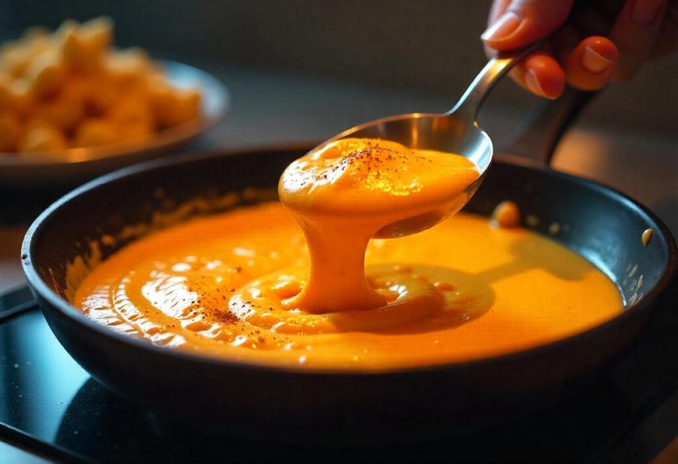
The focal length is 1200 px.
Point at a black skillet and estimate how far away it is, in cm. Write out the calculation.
Location: (349, 392)
Endpoints: (46, 316), (673, 282)
Span in pixels = sqrt((673 - 46)^2 + (316 - 282)^2) = 628 px
Physical span: about 21.3 cm
Depth = focal length * physical span / span in pixels = 1200 * 21.3 / 628 = 40.7 cm
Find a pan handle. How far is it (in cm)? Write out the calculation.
Location: (545, 125)
Endpoints: (510, 153), (597, 91)
Span in pixels = sqrt((597 - 510)^2 + (153 - 91)^2) = 107 px
Physical span: about 5.2 cm
Depth = focal length * physical span / span in pixels = 1200 * 5.2 / 107 = 58.3 cm
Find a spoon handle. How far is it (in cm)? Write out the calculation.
Location: (487, 82)
Endpoints: (456, 114), (539, 41)
Span in pixels = sqrt((539 - 456)^2 + (114 - 41)^2) = 111 px
Physical span: about 4.9 cm
Depth = focal length * physical span / span in pixels = 1200 * 4.9 / 111 = 53.0 cm
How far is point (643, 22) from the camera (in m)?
0.543
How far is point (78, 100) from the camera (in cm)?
69.1
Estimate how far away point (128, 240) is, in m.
0.572
